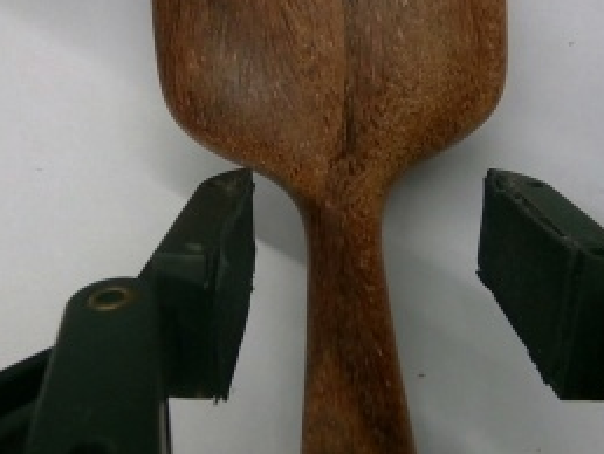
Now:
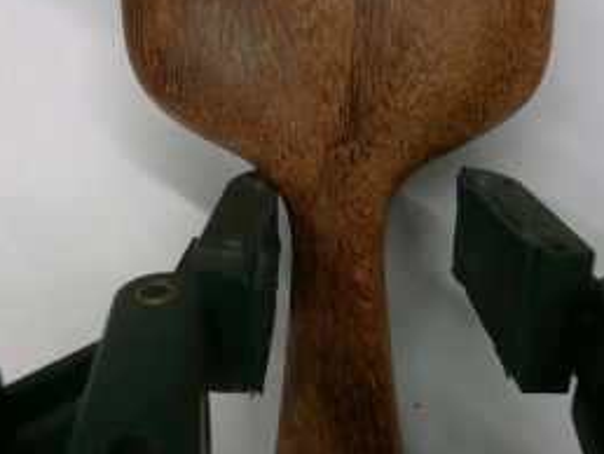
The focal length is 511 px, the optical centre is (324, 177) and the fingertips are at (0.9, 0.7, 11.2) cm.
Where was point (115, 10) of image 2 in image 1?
[149, 61]
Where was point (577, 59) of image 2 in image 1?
[535, 74]
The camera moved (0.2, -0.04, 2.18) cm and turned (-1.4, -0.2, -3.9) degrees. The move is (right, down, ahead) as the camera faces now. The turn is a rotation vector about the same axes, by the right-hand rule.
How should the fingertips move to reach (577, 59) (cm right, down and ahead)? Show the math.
Match in image 1: (535, 74)
Lens distortion: small
With the camera's turn undone = (535, 74) rotated by (1.4, 0.2, 3.9) degrees = (545, 76)
Shift in x = 545 - 577 = -32 px
Pixels from centre = 545 - 324 = 221 px
Depth = (focal length * move right - pixels from centre * move ahead) / shift = (511 * 0.2 - 221 * 2.18) / (-32) = (102.2 - 481.78) / (-32) = -379.58 / (-32) = 11.9 cm
Right of the camera = (x - centre x) * depth / focal length = (577 - 324) * 11.9 / 511 = 5.9 cm
Down from the camera = (y - centre y) * depth / focal length = (59 - 177) * 11.9 / 511 = -2.7 cm
From the fingertips = (right, down, depth) - fingertips = (5.9, -2.7, 11.9) - (0.9, 0.7, 11.2) = (5.0, -3.4, 0.7) cm
Would the fingertips close on that exact spot? no
